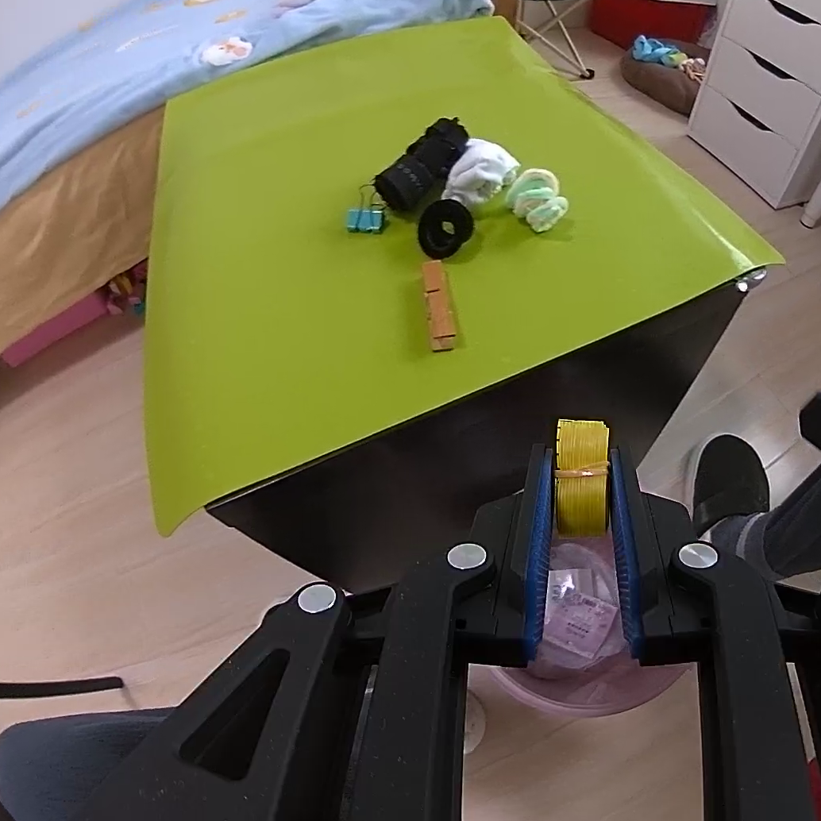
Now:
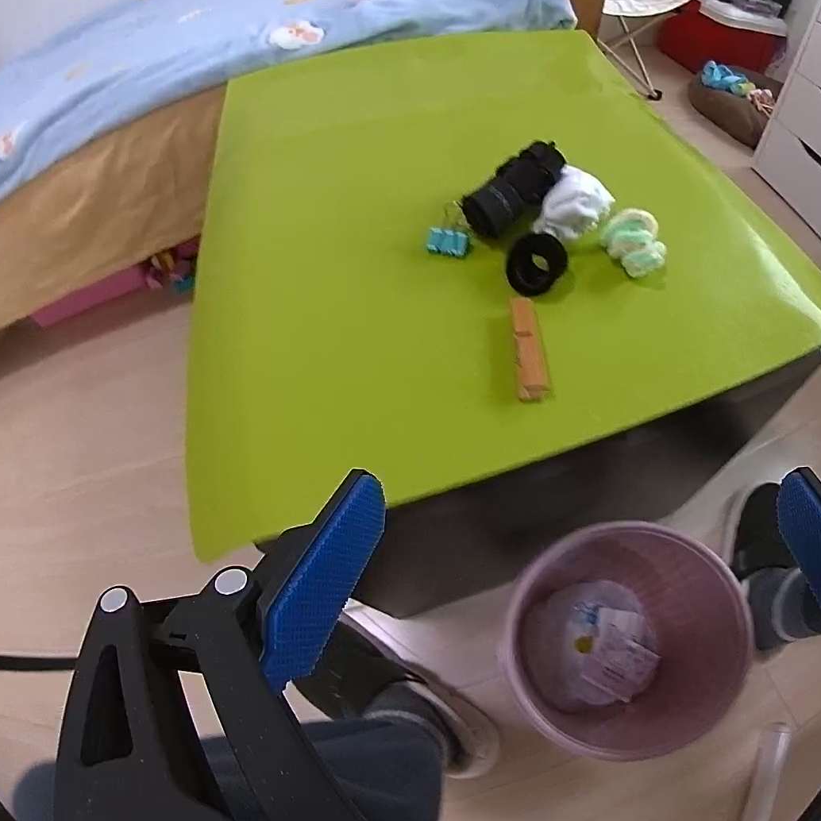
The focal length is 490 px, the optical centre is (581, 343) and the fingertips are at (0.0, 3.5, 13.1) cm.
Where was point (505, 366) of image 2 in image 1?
[419, 323]
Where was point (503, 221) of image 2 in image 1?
[414, 194]
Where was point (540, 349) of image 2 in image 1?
[449, 303]
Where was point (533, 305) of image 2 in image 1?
[443, 266]
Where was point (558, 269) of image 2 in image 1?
[465, 231]
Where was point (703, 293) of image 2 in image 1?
[613, 241]
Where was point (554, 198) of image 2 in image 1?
[458, 167]
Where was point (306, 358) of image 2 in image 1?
[244, 340]
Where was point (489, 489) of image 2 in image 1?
[416, 441]
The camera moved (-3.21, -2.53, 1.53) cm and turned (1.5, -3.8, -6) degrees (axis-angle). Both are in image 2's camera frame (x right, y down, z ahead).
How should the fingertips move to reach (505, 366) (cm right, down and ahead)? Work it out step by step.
Same point in image 1: (419, 323)
Lens distortion: too large to triangulate
Estimated depth: about 26.2 cm
Right of the camera = (x - centre x) * depth / focal length = (505 - 581) * 26.2 / 490 = -4.1 cm
Down from the camera = (y - centre y) * depth / focal length = (366 - 343) * 26.2 / 490 = 1.2 cm
From the fingertips = (right, down, depth) - fingertips = (-4.1, 1.2, 26.2) - (0.0, 3.5, 13.1) = (-4.1, -2.3, 13.1) cm
Between the fingers? no
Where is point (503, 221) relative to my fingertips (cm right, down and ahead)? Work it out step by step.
Same point in image 1: (414, 194)
Lens distortion: too large to triangulate
Estimated depth: about 29.7 cm
Right of the camera: about -4.9 cm
Down from the camera: about -7.6 cm
From the fingertips = (right, down, depth) - fingertips = (-4.9, -7.6, 29.7) - (0.0, 3.5, 13.1) = (-4.9, -11.1, 16.6) cm
Between the fingers? no
